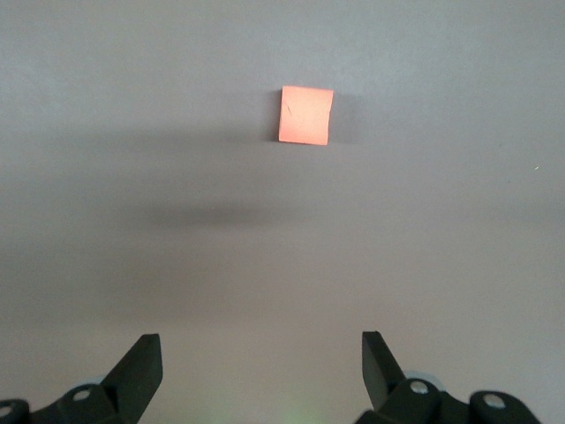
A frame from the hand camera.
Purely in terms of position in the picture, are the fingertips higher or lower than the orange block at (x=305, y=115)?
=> Lower.
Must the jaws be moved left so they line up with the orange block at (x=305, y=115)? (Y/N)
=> N.
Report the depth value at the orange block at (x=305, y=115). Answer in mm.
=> 413
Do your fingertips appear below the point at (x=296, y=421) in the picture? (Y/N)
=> N.
